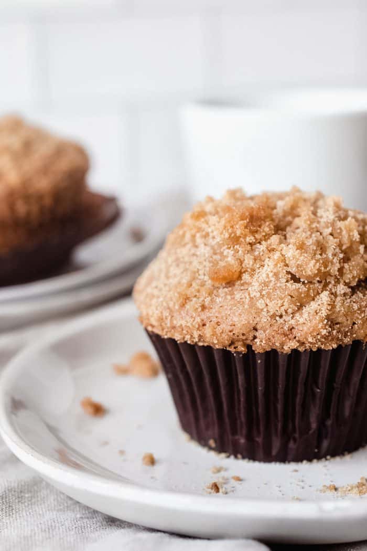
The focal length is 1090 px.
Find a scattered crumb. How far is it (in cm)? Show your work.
Pixel: (138, 366)
Edge pixels: (112, 367), (159, 365)
Apparent size = √((159 − 112)² + (367 − 365)²) = 47 px
Actual size ≈ 1.4 cm
Depth = focal length × actual size ÷ apparent size = 1090 × 1.4 ÷ 47 = 32.5 cm
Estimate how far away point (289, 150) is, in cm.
34.5
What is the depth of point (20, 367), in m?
0.31
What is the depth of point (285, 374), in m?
0.28
